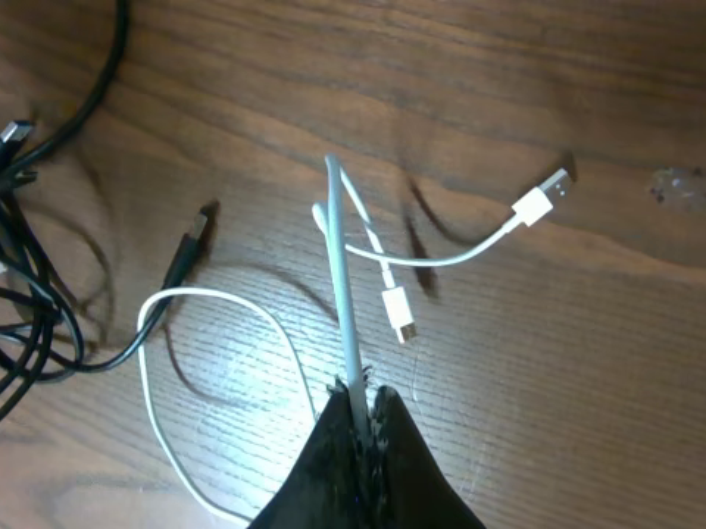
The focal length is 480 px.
Which of the spot at pixel x=6, y=288 or the spot at pixel x=539, y=224 is the shorter distance from the camera? -> spot at pixel x=539, y=224
Looking at this photo, what's the depth of the spot at pixel x=553, y=171? Report lengths in m. Leave out the unit. -> 0.206
Which is the more distant of the spot at pixel x=141, y=241 and the spot at pixel x=574, y=206? -> spot at pixel x=141, y=241
Is the spot at pixel x=156, y=157 less than 0.13 meters out from the lens? -> No.
